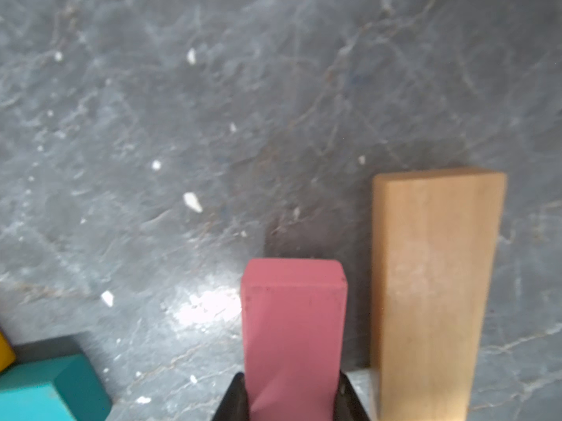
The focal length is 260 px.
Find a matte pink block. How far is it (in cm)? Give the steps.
Position in the image: (294, 292)
Endpoints: (244, 351), (340, 355)
Size in the image = √((340 - 244)² + (355 - 351)²) = 96 px
Physical size ≈ 2.8 cm
Depth = focal length · physical size / size in the image = 260 · 2.8 / 96 = 7.6 cm
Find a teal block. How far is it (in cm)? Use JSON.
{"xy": [43, 405], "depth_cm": 9.7}
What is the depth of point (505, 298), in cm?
9.1
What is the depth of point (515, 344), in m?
0.10
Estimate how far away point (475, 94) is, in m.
0.07
